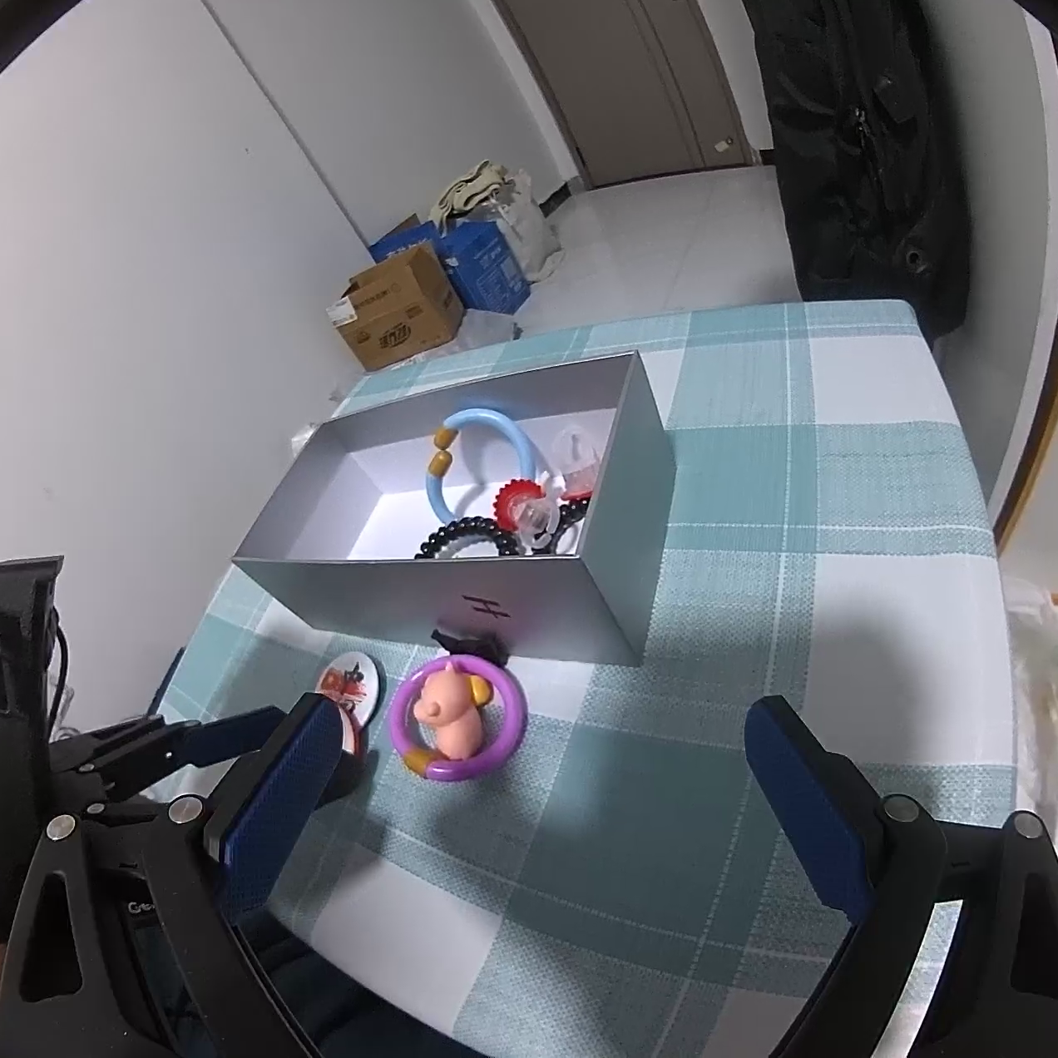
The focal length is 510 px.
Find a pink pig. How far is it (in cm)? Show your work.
Position in the image: (451, 699)
Endpoints: (418, 698), (481, 723)
Size in pixels = √((481 − 418)² + (723 − 698)²) = 68 px
True size ≈ 2.4 cm
Distance = focal length × true size ÷ size in pixels = 510 × 2.4 ÷ 68 = 18.0 cm
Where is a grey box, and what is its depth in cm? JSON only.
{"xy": [335, 541], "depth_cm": 27.0}
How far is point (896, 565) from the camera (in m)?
0.151
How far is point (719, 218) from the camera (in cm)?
138.1
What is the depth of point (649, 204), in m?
1.664
